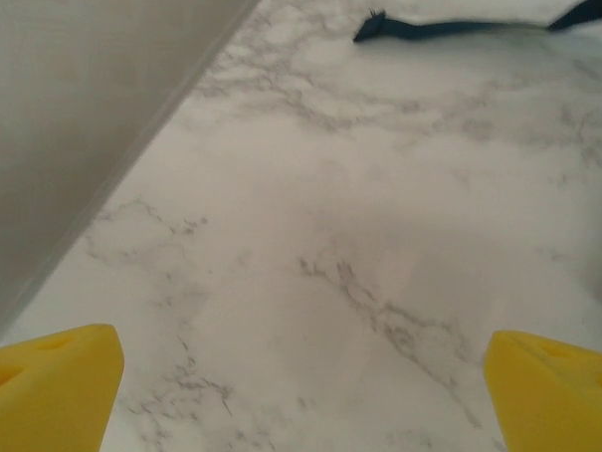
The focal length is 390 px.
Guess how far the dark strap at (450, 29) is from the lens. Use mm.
221mm.
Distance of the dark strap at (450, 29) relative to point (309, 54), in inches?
3.4in.
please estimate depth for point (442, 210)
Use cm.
18.1cm.
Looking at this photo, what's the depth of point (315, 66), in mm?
248mm.
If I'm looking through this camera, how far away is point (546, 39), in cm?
20.6cm.
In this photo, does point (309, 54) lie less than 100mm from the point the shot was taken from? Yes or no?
No.
